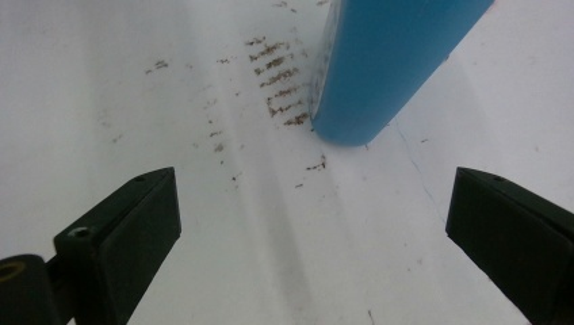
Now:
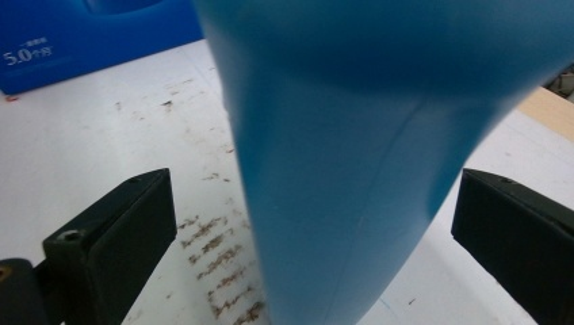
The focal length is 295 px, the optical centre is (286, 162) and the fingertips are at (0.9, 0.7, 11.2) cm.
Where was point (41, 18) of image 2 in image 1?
out of view
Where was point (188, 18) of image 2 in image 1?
out of view
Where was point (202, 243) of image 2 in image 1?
[266, 60]
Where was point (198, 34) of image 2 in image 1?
out of view
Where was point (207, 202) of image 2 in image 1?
[274, 27]
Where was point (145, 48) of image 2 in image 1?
out of view
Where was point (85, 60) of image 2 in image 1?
out of view
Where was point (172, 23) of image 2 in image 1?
out of view
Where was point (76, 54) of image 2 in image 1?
out of view
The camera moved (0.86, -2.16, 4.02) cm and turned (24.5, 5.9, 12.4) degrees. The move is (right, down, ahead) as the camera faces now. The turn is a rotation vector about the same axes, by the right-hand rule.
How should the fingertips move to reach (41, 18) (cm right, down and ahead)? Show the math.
Same point in image 1: out of view, so can't triangulate
Estimated depth ≈ 22.9 cm
Right of the camera ≈ -19.2 cm
Down from the camera ≈ -11.3 cm
Offset = (right, down, depth) − fingertips = (-19.2, -11.3, 22.9) − (0.9, 0.7, 11.2) = (-20.1, -12.0, 11.7) cm
Would the fingertips close on that exact spot? no
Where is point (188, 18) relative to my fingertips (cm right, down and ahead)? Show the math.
Same point in image 1: out of view, so can't triangulate
Estimated depth ≈ 28.9 cm
Right of the camera = (x − centre x) × depth / focal length = (188 − 286) × 28.9 / 295 = -9.6 cm
Down from the camera = (y − centre y) × depth / focal length = (18 − 162) × 28.9 / 295 = -14.1 cm
Offset = (right, down, depth) − fingertips = (-9.6, -14.1, 28.9) − (0.9, 0.7, 11.2) = (-10.5, -14.8, 17.7) cm
Would the fingertips close on that exact spot? no
